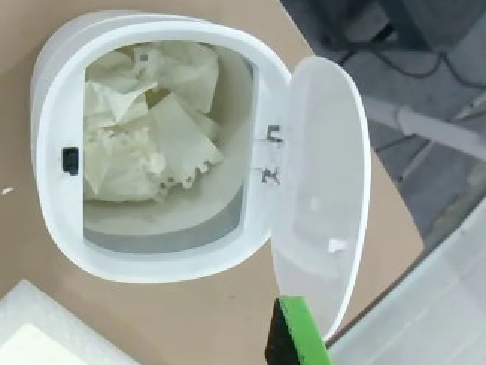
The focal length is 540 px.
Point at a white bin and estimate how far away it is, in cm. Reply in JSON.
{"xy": [291, 179], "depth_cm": 24.8}
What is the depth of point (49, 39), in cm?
34.6
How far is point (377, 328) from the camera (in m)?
1.60
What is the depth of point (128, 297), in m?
0.44
